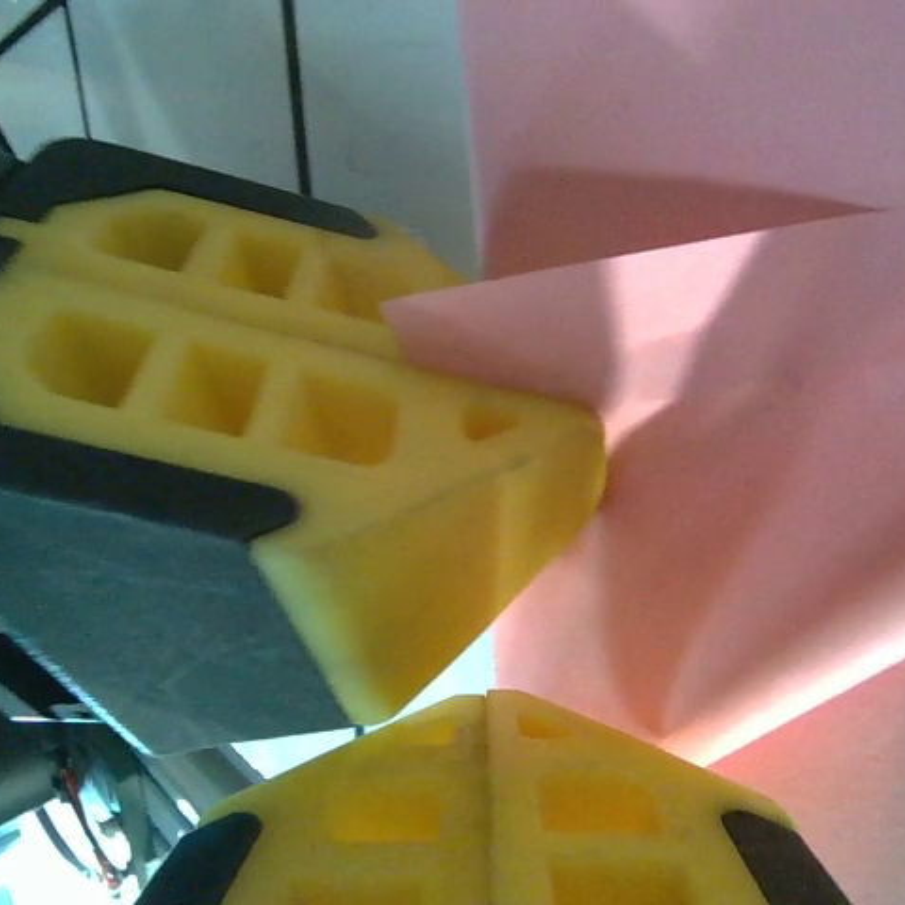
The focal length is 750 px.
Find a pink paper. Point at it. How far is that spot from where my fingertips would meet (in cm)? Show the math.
Where the fingertips would meet: pixel (485, 735), depth ~ 9.3 cm
Pink paper: pixel (832, 400), depth ~ 7.0 cm
Ahead = object depth - fingertip depth = 7.0 - 9.3 = -2.3 cm
Right of the fingertips ~ 3.2 cm
Down from the fingertips ~ -4.0 cm
Total distance = sqrt(ahead**2 + right**2 + down**2) = sqrt((-2.3)**2 + 3.2**2 + (-4.0)**2) = 5.6 cm
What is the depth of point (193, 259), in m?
0.080
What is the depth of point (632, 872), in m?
0.057
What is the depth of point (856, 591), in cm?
7.0
